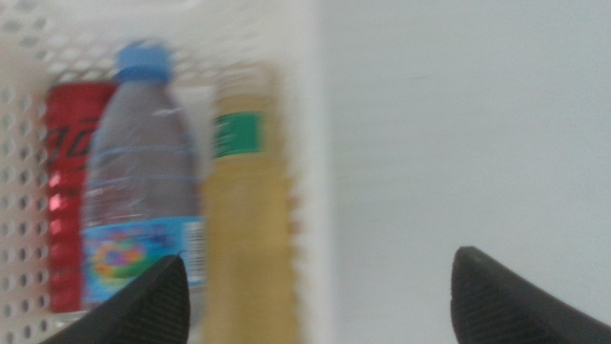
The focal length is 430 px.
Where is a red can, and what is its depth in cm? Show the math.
Position in the image: (67, 192)
Endpoints: (49, 291), (83, 82)
Size in pixels = √((83 − 49)² + (291 − 82)²) = 212 px
Real size ≈ 13.9 cm
Depth = focal length × real size / size in pixels = 430 × 13.9 / 212 = 28.2 cm
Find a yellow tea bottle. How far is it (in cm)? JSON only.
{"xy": [249, 220], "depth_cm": 26.0}
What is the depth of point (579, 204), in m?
0.350
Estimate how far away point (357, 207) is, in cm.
34.0
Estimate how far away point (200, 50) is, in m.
0.278
